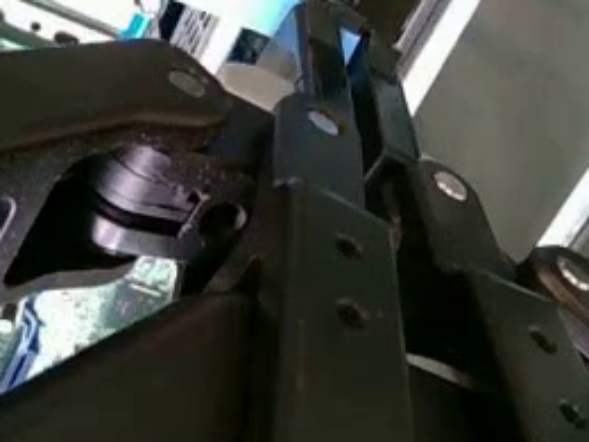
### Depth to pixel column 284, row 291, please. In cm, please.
Roughly 8.5 cm from the viewpoint.

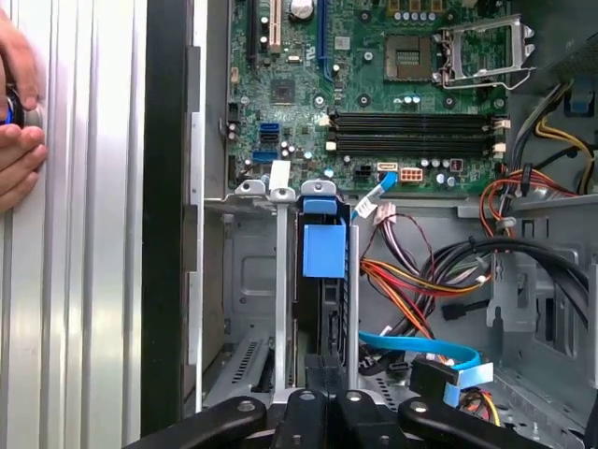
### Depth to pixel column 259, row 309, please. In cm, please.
Roughly 33.8 cm from the viewpoint.

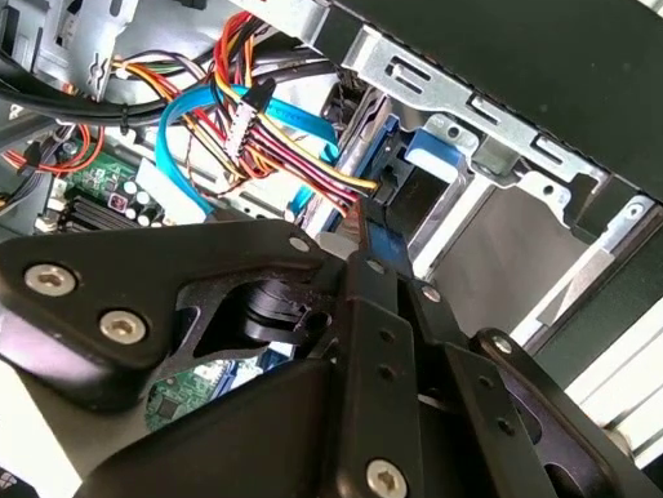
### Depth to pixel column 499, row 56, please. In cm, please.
Roughly 12.9 cm from the viewpoint.

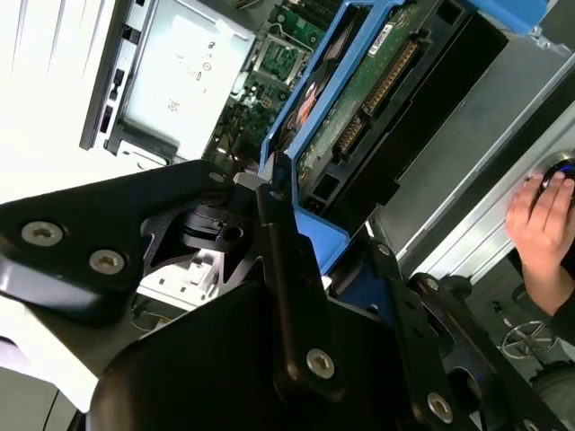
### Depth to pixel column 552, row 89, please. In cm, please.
Roughly 29.6 cm from the viewpoint.

